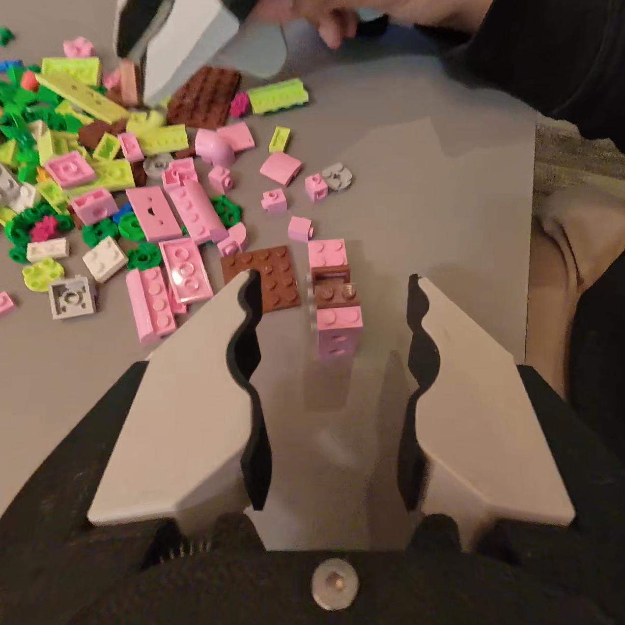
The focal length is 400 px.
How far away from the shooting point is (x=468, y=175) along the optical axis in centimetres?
21.3

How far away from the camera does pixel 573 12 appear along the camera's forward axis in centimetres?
20.8

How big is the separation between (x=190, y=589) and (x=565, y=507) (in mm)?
56

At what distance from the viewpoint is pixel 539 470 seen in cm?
6.5

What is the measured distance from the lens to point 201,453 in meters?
0.073

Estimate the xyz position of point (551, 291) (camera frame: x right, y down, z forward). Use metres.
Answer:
(0.175, -0.015, 0.275)

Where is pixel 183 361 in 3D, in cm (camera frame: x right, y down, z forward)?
(-2.9, 1.1, 9.4)

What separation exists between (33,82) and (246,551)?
0.280 metres

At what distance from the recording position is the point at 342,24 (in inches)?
8.94

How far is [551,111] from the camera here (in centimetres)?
24.3

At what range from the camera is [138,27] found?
0.702 ft

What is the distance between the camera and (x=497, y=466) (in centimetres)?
6.7

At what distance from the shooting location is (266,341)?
0.576 feet

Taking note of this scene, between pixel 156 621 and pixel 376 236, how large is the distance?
175mm

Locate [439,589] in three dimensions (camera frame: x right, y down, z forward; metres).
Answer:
(0.016, 0.035, 0.048)
